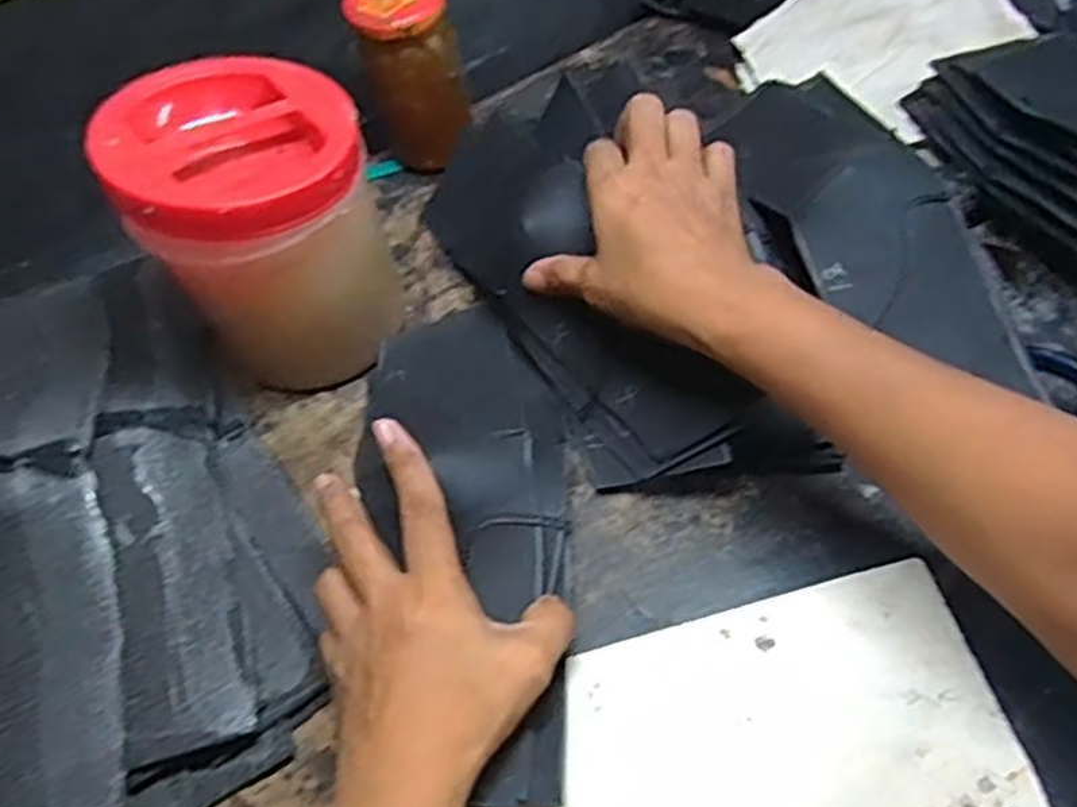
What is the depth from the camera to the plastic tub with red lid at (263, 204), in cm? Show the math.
Opposite edges: (207, 57), (290, 393)
Physical size across the line of sight ~ 18.9 cm
Apparent size = sqrt((290 - 207)**2 + (393 - 57)**2) = 346 px
Focal length ~ 880 px
Distance = focal length * physical size / apparent size = 880 * 18.9 / 346 = 48.1 cm
